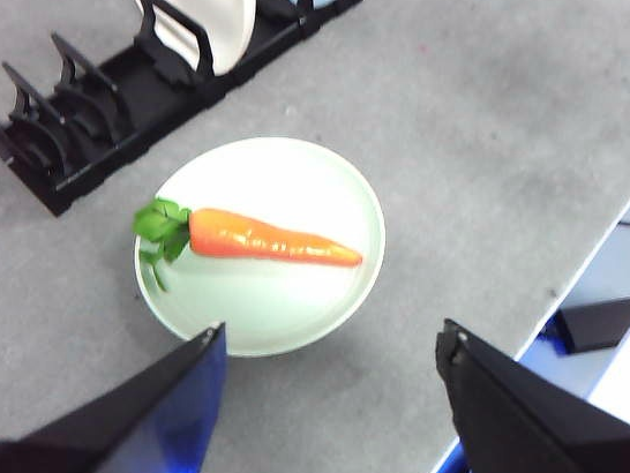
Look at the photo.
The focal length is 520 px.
Straight-line distance, the spot at 88,201 to the spot at 287,231? I need it in inches. Number only. Answer: 7.7
If you measured straight from the spot at 237,77 to the spot at 480,290 with a ruler, what would you get? I need it in inches. Number only. Answer: 12.8
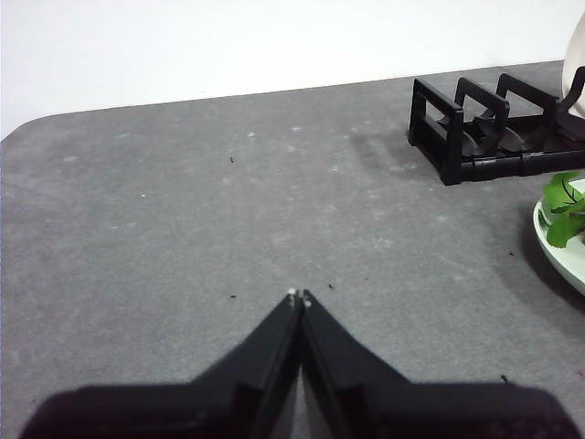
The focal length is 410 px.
Straight-line distance, the spot at 67,85 to the spot at 127,47? I need it in inches. Number only. Answer: 4.9
If you measured straight from the spot at 538,189 to the spot at 360,77 with a ruler, what would you get? I need it in inches. Number only. Answer: 18.0
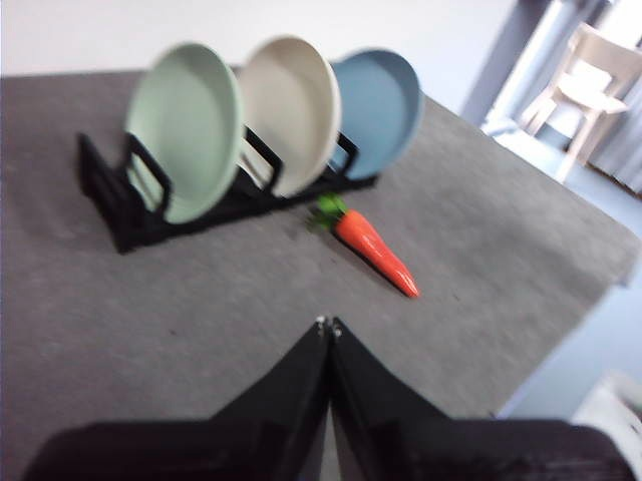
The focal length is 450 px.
Straight-line distance, the spot at 326,211 to the spot at 239,317? I need it in inches. Number only. Answer: 7.8
If you measured straight from the spot at 116,143 to the spot at 361,263 with a ruler, what would you get? I need it in inches. Number only. Answer: 15.0
